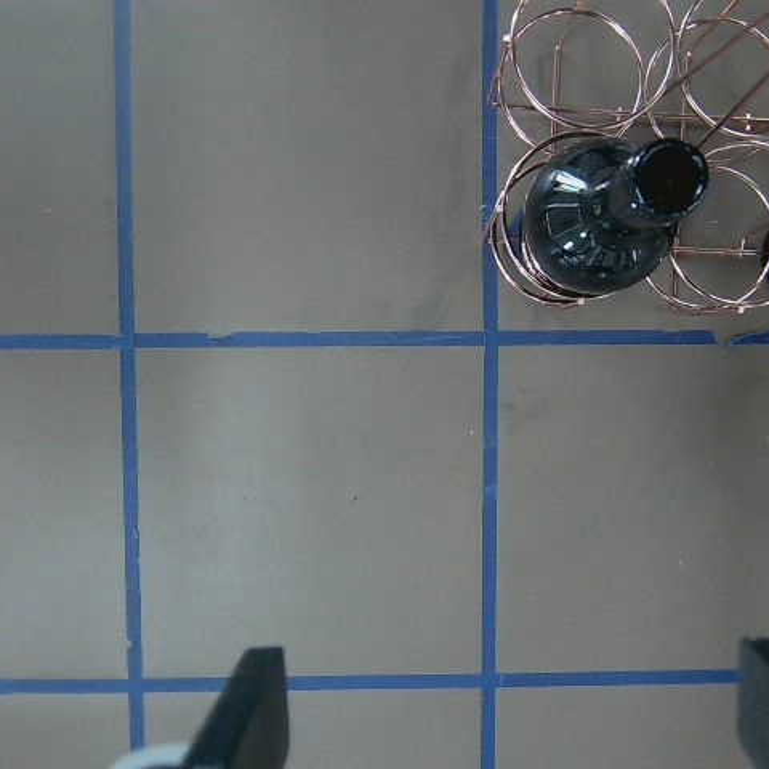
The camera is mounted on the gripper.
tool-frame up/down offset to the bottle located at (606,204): up by 11.7 centimetres
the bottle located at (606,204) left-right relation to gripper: right
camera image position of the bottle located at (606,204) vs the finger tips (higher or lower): higher
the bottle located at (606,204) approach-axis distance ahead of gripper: 14.4 centimetres
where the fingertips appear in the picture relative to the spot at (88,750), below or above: above
